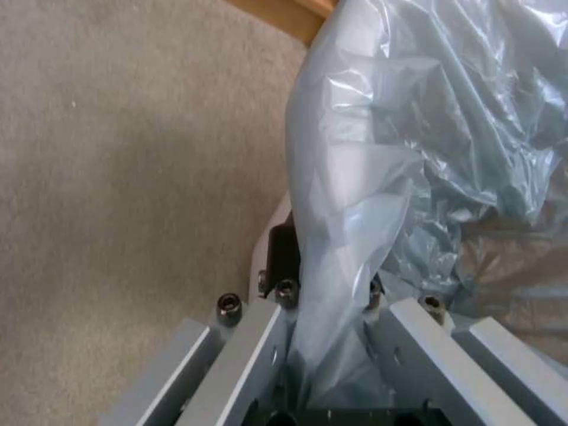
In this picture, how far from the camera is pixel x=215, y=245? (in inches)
13.0 in.
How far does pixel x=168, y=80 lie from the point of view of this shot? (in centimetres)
34.4 cm.
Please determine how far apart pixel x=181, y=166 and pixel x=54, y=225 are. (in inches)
5.0 in.
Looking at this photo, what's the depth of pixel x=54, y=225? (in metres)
0.273 m.
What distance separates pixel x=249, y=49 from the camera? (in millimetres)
396 mm.
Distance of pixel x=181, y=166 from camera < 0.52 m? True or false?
True.
